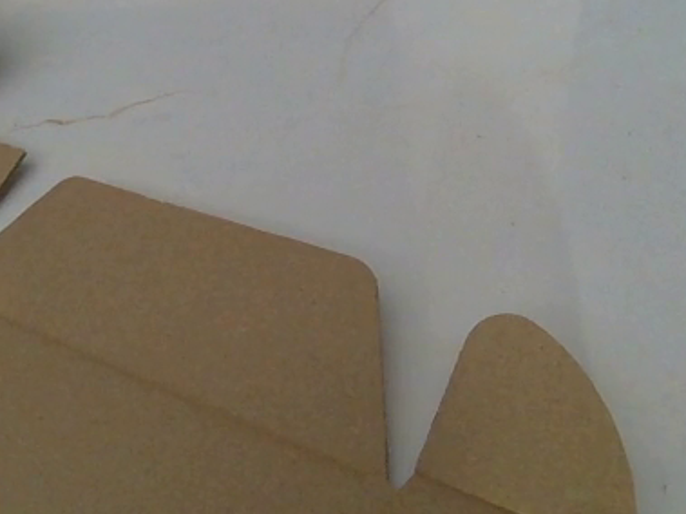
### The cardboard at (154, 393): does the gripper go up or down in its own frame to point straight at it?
Down.

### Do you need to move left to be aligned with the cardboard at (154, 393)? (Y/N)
Y.

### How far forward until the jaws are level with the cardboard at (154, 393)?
3in.

